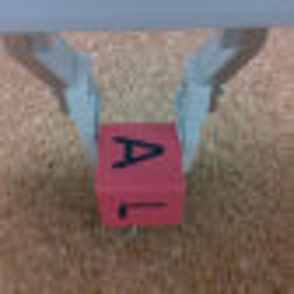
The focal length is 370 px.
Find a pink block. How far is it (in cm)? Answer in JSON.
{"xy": [141, 176], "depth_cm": 15.4}
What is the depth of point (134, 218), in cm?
17.3
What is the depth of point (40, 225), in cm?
17.3
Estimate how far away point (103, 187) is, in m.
0.151
